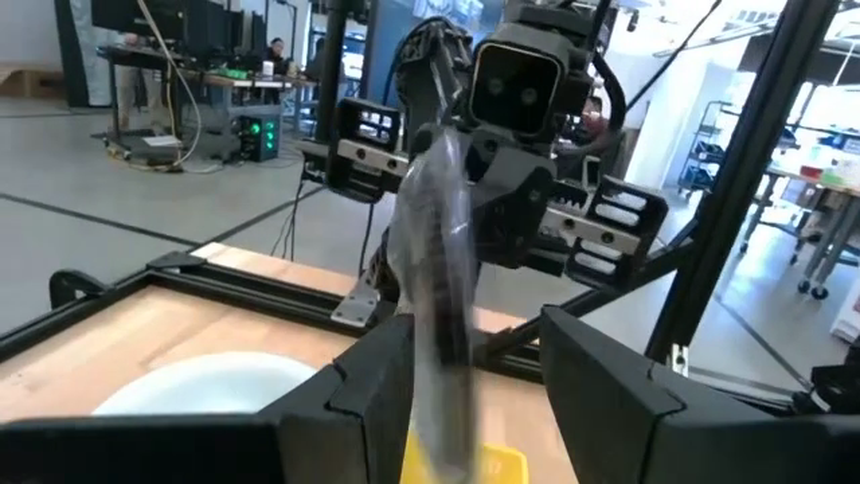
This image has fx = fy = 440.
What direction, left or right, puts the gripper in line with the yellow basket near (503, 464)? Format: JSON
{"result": "right"}
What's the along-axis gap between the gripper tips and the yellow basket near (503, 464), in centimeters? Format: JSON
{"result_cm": 20.3}
